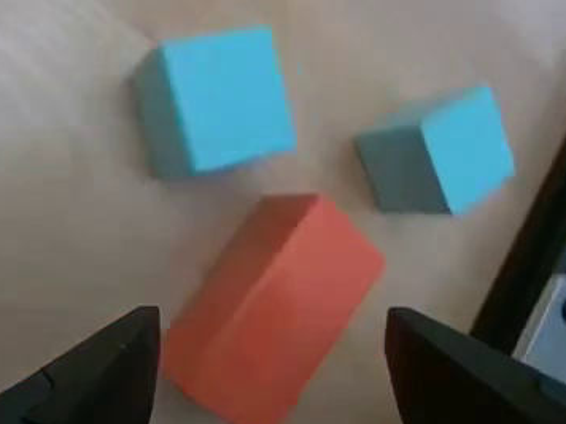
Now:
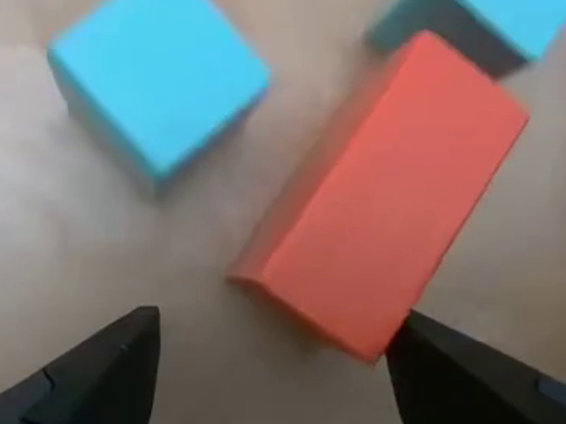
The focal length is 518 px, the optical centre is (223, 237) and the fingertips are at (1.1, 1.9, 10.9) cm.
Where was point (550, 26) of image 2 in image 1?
[471, 194]
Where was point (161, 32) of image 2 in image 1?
[241, 75]
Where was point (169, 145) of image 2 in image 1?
[213, 156]
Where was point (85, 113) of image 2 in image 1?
[149, 95]
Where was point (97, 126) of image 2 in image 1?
[154, 109]
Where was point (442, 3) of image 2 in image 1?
[416, 148]
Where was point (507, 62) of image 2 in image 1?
[438, 206]
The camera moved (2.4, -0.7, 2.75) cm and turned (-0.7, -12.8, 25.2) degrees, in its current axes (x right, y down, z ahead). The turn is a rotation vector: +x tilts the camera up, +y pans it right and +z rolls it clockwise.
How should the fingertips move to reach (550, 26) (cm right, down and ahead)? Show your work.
Match in image 1: (471, 194)
Lens distortion: small, but the shift is too small to rely on once the turn is undone
Depth by eye ≈ 10.3 cm
Right of the camera = (x - centre x) · depth / focal length = (550 - 223) · 10.3 / 518 = 6.5 cm
Down from the camera = (y - centre y) · depth / focal length = (26 - 237) · 10.3 / 518 = -4.2 cm
From the fingertips = (right, down, depth) - fingertips = (6.5, -4.2, 10.3) - (1.1, 1.9, 10.9) = (5.4, -6.1, -0.6) cm
Is that point where the fingertips would close? no
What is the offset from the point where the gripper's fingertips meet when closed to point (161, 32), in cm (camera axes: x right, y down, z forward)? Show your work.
Match in image 1: (241, 75)
Lens distortion: small
Corrected for the turn = (241, 75) rotated by (0.7, 12.8, -25.2) degrees = (281, 48)
Disparity in x = 281 - 161 = 120 px
Pixels from centre = 281 - 223 = 58 px
Depth = (focal length · move right - pixels from centre · move ahead) / disparity = (518 · 2.4 - 58 · 2.75) / 120 = (1243.2 - 159.5) / 120 = 1083.7 / 120 = 9.0 cm
Right of the camera = (x - centre x) · depth / focal length = (161 - 223) · 9.0 / 518 = -1.1 cm
Down from the camera = (y - centre y) · depth / focal length = (32 - 237) · 9.0 / 518 = -3.6 cm
From the fingertips = (right, down, depth) - fingertips = (-1.1, -3.6, 9.0) - (1.1, 1.9, 10.9) = (-2.2, -5.5, -1.9) cm
Is that point where the fingertips would close? no
